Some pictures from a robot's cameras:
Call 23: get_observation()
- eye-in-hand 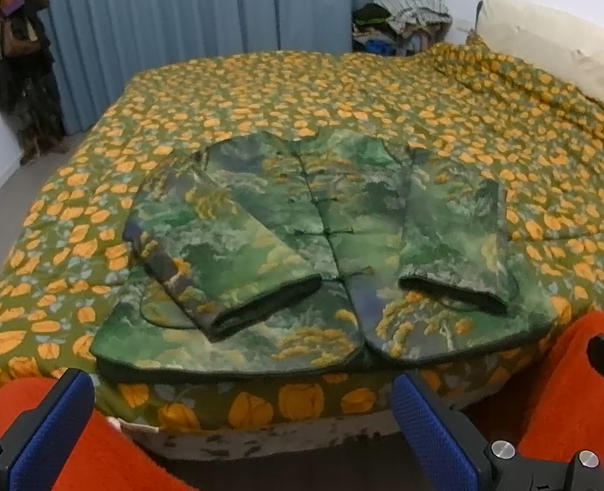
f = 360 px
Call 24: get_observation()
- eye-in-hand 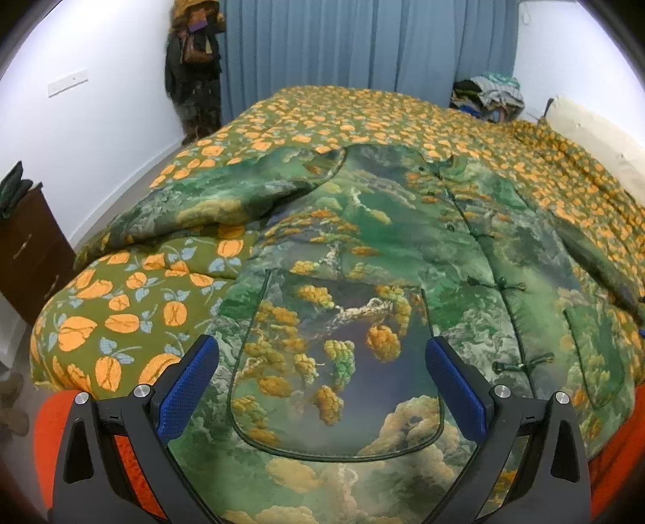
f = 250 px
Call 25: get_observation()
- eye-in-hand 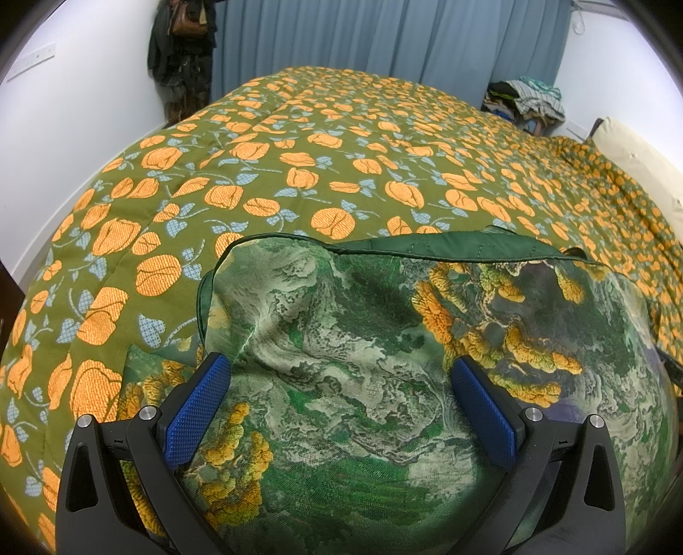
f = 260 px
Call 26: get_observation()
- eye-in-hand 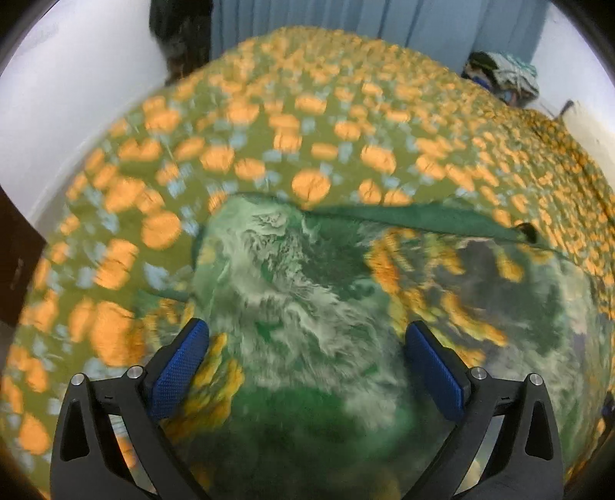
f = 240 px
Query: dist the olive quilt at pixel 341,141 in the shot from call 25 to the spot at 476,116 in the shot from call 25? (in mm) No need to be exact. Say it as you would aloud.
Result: Nine hundred forty-two millimetres
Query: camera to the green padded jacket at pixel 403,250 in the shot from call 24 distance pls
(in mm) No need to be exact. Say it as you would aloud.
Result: Two hundred fifty-eight millimetres
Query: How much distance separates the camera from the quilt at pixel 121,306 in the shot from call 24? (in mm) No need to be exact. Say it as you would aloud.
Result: Two hundred one millimetres
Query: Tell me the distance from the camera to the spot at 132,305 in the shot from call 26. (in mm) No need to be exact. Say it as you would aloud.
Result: One hundred twenty-four millimetres
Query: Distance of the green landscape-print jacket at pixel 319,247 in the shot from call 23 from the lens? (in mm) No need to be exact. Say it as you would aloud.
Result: Four hundred forty-eight millimetres
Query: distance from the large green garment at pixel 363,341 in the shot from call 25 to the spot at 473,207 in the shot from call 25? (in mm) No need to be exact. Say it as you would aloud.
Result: Two hundred fifty-five millimetres
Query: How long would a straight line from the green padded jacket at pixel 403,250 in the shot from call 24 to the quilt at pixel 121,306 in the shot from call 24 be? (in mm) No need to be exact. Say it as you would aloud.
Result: Three hundred seventeen millimetres
